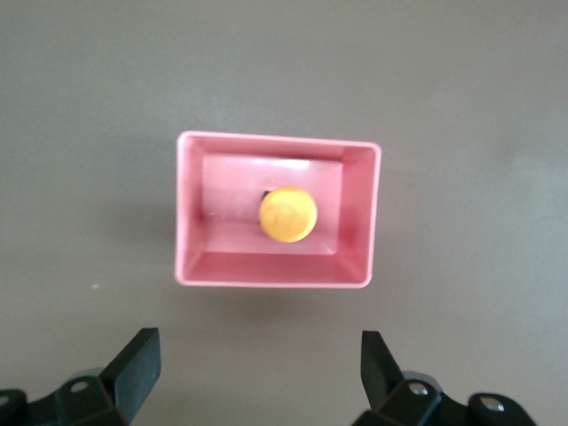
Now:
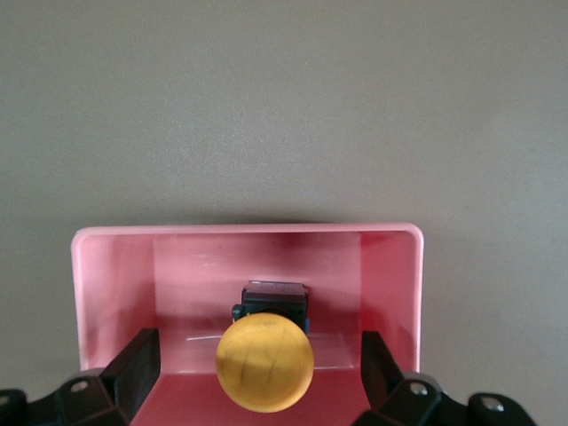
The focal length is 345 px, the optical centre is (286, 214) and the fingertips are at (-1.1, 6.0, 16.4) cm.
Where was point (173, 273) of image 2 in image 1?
[216, 181]
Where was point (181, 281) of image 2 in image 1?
[221, 187]
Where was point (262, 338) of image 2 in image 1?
[288, 197]
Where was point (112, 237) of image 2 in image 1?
[197, 140]
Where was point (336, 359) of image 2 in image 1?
[321, 248]
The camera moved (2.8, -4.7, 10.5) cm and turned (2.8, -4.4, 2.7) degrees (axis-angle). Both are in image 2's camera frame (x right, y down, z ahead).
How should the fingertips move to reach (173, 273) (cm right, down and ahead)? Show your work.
Match in image 1: (216, 181)
Lens distortion: small
Without the rotation = (216, 181) rotated by (-2.8, 4.4, -2.7) degrees = (242, 201)
Parallax in y = 201 − 273 = -72 px
Pixels from centre = 201 − 214 = -13 px
Depth = (focal length × move down − pixels from centre × move ahead) / parallax = (345 × (-4.7) − (-13) × 10.5) / (-72) = (-1621.5 − (-136.5)) / (-72) = -1485 / (-72) = 20.6 cm
Right of the camera = (x − centre x) × depth / focal length = (173 − 286) × 20.6 / 345 = -6.7 cm
Down from the camera = (y − centre y) × depth / focal length = (273 − 214) × 20.6 / 345 = 3.5 cm
From the fingertips = (right, down, depth) − fingertips = (-6.7, 3.5, 20.6) − (-1.1, 6.0, 16.4) = (-5.6, -2.5, 4.2) cm
If I closed now, would that point be between the fingertips? no
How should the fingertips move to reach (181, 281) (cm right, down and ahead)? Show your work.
Match in image 1: (221, 187)
Lens distortion: small
Without the rotation = (221, 187) rotated by (-2.8, 4.4, -2.7) degrees = (247, 207)
Parallax in y = 207 − 281 = -74 px
Pixels from centre = 207 − 214 = -7 px
Depth = (focal length × move down − pixels from centre × move ahead) / parallax = (345 × (-4.7) − (-7) × 10.5) / (-74) = (-1621.5 − (-73.5)) / (-74) = -1548 / (-74) = 20.9 cm
Right of the camera = (x − centre x) × depth / focal length = (181 − 286) × 20.9 / 345 = -6.4 cm
Down from the camera = (y − centre y) × depth / focal length = (281 − 214) × 20.9 / 345 = 4.1 cm
From the fingertips = (right, down, depth) − fingertips = (-6.4, 4.1, 20.9) − (-1.1, 6.0, 16.4) = (-5.3, -1.9, 4.5) cm
If I closed now, would that point be between the fingertips? no
